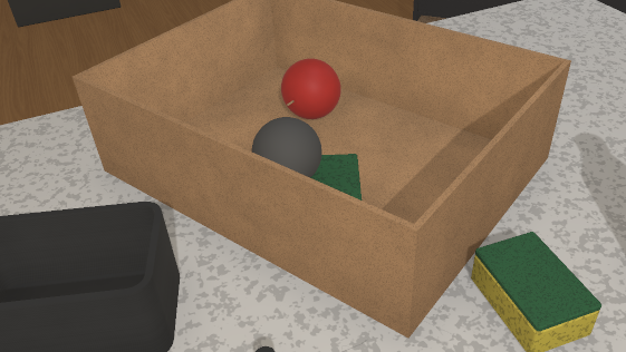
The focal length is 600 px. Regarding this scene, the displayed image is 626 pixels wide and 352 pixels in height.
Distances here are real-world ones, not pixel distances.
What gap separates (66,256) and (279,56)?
16.83 inches

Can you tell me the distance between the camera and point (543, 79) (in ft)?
2.014

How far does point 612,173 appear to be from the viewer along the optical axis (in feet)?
2.092

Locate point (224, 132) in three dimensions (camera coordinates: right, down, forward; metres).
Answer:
(-0.107, -0.053, 0.734)

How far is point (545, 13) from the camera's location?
38.05 inches

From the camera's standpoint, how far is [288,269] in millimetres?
546

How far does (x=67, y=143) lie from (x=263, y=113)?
240 millimetres

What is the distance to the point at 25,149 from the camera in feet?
2.399

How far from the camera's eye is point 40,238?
523 millimetres

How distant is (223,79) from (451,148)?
306mm

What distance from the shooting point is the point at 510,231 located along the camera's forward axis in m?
0.576

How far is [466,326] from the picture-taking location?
0.490 metres

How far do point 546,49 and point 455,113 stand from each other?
26.1cm

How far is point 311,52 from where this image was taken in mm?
804

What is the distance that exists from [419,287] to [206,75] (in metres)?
0.424

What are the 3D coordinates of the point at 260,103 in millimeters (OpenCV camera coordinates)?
(-68, -95, 784)

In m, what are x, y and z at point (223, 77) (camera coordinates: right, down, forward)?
(-0.115, -0.127, 0.783)
